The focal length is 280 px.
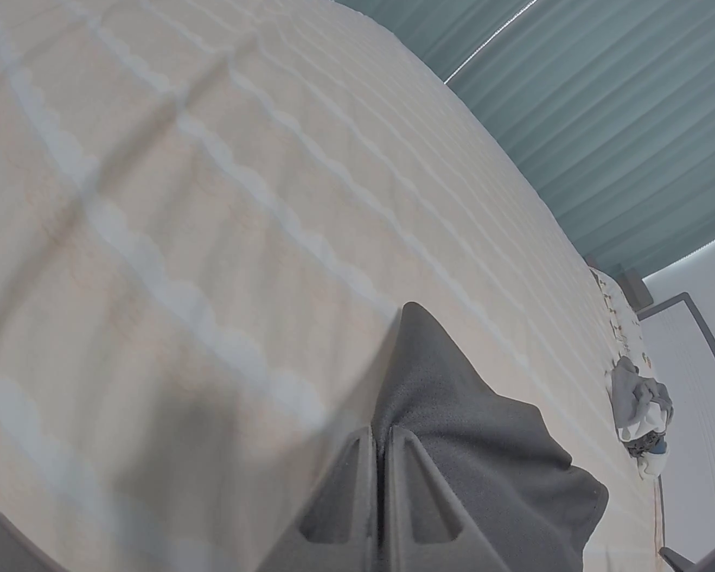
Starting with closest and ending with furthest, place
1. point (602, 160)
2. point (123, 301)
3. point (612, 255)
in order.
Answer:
point (123, 301)
point (602, 160)
point (612, 255)

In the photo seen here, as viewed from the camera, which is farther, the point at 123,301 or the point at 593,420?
the point at 593,420

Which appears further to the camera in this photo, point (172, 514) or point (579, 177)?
point (579, 177)

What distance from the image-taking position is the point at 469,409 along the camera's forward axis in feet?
0.477

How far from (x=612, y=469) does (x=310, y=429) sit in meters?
0.573

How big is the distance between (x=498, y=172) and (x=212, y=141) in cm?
70.6

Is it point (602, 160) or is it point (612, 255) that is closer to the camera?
point (602, 160)

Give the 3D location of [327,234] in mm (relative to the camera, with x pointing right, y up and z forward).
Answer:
(-19, 32, 173)

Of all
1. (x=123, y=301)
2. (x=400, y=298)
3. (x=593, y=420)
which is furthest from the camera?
(x=593, y=420)

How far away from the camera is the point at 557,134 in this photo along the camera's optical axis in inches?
45.03

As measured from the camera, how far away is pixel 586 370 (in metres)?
0.405

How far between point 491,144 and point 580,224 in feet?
3.254

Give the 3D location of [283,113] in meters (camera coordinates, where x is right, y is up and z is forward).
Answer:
(-0.061, 0.138, 0.203)

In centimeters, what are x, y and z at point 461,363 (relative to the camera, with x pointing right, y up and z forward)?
(6.5, -4.9, 16.5)

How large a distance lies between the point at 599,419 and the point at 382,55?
2.894 feet

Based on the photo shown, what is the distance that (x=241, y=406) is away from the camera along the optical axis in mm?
102

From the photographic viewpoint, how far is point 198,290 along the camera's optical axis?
11.3 cm

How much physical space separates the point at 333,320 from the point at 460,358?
8.4 cm

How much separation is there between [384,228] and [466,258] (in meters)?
0.111

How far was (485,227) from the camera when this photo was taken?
35.9 centimetres

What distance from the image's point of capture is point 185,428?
0.087 meters

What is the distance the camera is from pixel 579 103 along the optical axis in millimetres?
999

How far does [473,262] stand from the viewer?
28.1 centimetres
